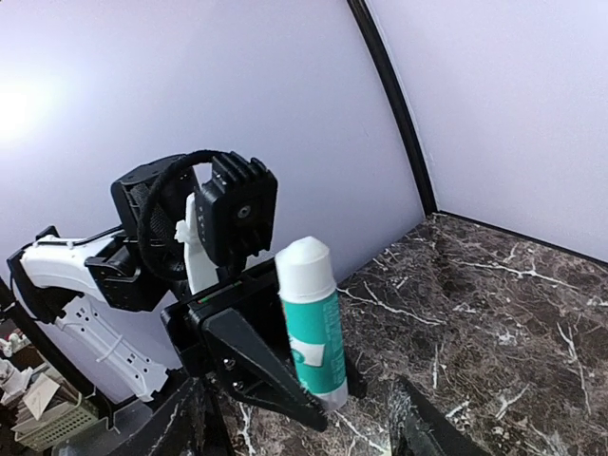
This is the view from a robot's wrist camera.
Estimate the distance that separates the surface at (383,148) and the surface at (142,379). 72.3 cm or so.
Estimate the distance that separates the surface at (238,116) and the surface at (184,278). 47.9 cm or so.
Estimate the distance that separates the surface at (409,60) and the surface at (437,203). 40.1 cm or so.
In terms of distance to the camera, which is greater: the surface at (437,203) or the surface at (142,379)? the surface at (437,203)
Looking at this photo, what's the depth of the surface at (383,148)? 78.4 cm.
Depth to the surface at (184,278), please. It's roughly 22.5 cm from the lens.
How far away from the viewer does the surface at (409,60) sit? I'd estimate 65.5 cm.
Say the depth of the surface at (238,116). I'd say 62.4 cm.
